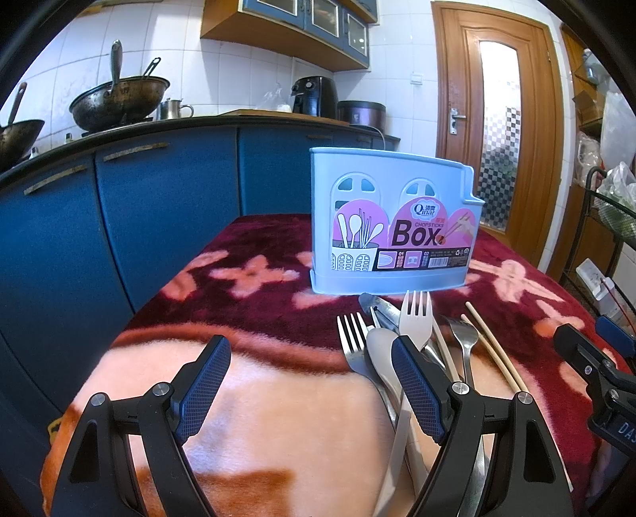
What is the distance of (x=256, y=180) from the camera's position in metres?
0.682

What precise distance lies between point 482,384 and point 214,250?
0.354 m

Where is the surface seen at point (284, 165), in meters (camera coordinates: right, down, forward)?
(-0.092, -0.350, 0.750)

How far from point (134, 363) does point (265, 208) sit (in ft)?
2.184

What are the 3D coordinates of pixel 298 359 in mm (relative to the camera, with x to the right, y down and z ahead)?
(-10, 60, 161)

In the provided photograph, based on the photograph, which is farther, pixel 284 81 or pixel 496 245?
pixel 284 81

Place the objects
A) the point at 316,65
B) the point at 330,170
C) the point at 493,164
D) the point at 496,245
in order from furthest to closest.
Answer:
1. the point at 316,65
2. the point at 493,164
3. the point at 496,245
4. the point at 330,170

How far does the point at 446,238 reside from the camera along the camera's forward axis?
0.223m

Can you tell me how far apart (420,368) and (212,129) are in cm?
64.5

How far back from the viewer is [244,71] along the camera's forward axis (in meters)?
0.922

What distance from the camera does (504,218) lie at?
119.5 centimetres

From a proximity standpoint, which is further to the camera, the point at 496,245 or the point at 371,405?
the point at 496,245

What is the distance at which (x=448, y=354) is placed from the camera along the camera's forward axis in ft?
0.458

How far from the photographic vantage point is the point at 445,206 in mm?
205

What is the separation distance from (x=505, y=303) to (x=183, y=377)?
0.297 meters

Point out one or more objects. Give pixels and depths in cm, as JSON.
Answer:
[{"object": "pale blue utensil holder", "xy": [392, 222], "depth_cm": 20.8}]

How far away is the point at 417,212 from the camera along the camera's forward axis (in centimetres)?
20.4

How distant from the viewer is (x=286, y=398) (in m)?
0.132
